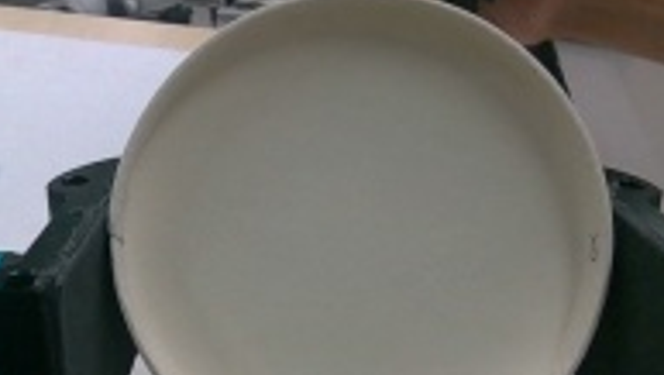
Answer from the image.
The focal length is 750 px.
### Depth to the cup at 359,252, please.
About 8.6 centimeters.

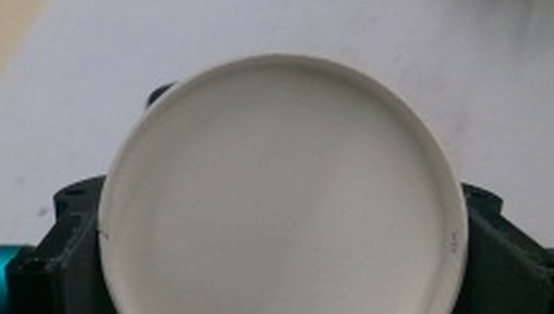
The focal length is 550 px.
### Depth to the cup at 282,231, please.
About 8.7 centimeters.

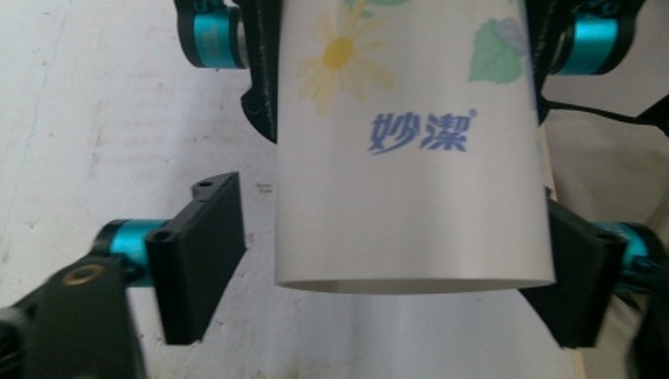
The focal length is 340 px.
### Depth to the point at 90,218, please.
About 18.4 centimeters.

